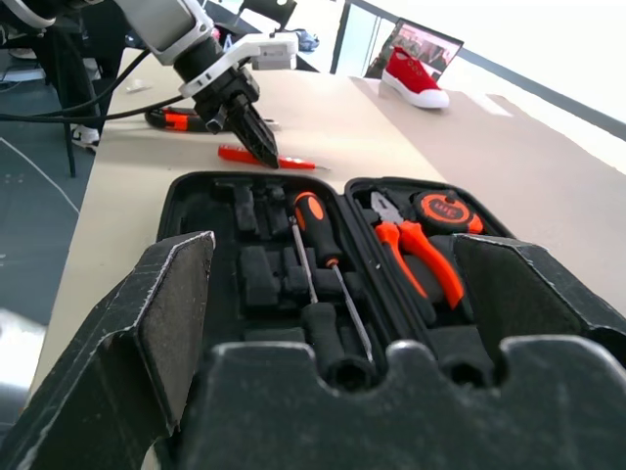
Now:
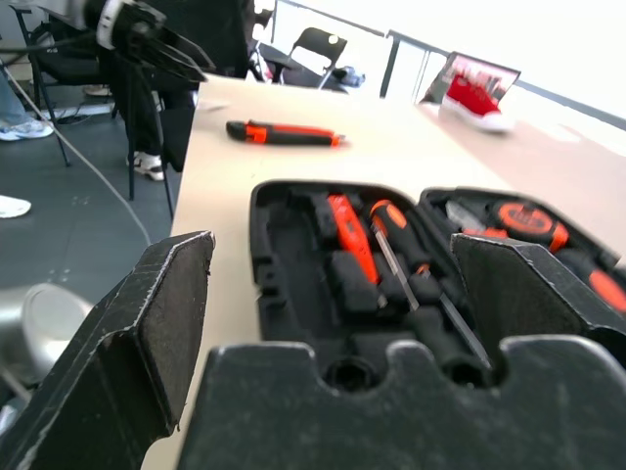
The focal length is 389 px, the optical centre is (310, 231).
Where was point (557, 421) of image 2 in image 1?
on the gripper
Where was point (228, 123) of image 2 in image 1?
[147, 110]
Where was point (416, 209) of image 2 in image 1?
[337, 200]
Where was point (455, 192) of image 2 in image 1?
[381, 182]
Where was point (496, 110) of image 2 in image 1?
[433, 85]
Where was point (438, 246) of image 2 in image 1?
[351, 239]
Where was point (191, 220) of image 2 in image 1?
[101, 222]
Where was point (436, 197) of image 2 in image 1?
[361, 188]
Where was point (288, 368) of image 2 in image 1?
on the gripper
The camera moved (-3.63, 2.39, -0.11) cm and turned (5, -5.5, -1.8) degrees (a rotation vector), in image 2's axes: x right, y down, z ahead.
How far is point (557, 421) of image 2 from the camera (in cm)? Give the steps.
In image 1: it moves with the camera, so can't triangulate
Estimated depth ~ 4.2 cm
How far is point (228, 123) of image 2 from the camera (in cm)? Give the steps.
In image 1: (147, 110)
Lens distortion: small
With the camera's turn undone = (147, 110) rotated by (-5, 5.5, 1.8) degrees = (196, 146)
Disparity in x = 196 - 228 = -32 px
Pixels from centre = 196 - 310 = -114 px
Depth = (focal length * move right - pixels from centre * move ahead) / disparity = (389 * (-3.63) - (-114) * (-0.11)) / (-32) = (-1412.07 - 12.54) / (-32) = -1424.61 / (-32) = 44.5 cm
